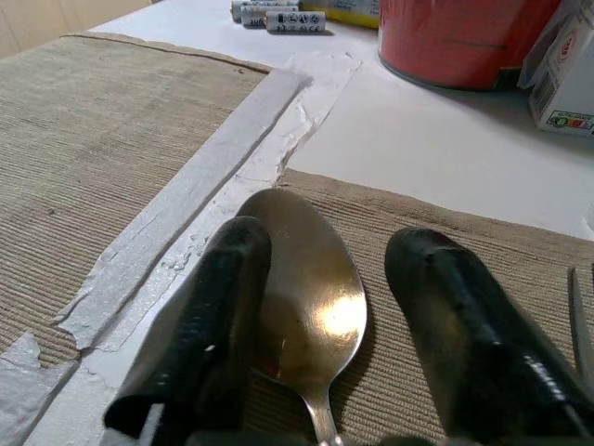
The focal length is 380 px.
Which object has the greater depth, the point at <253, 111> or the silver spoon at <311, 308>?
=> That's the point at <253, 111>.
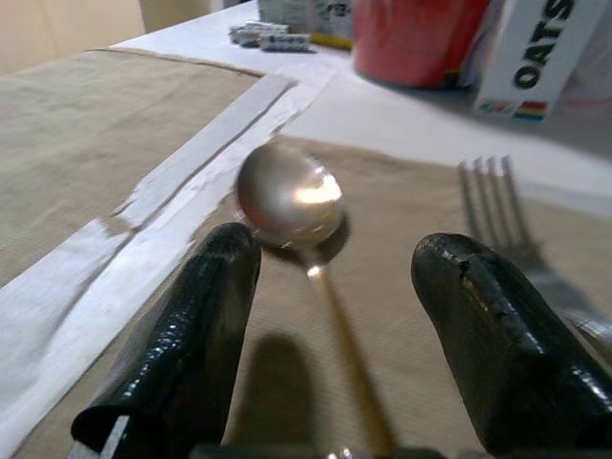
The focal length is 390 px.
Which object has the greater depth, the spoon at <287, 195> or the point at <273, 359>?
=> That's the spoon at <287, 195>.
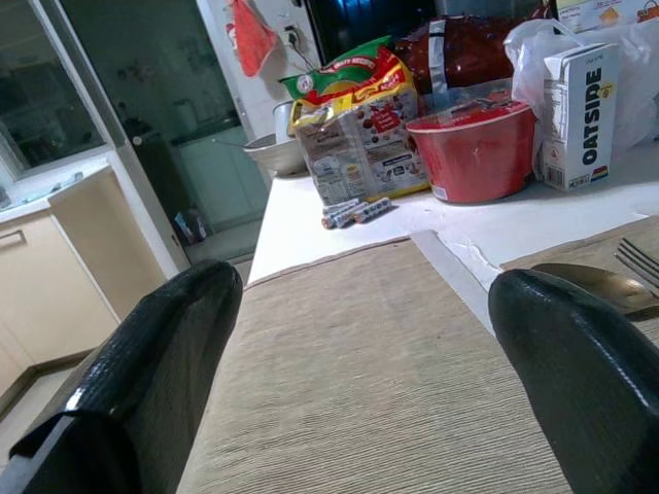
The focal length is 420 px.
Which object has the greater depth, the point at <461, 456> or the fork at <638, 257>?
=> That's the fork at <638, 257>.
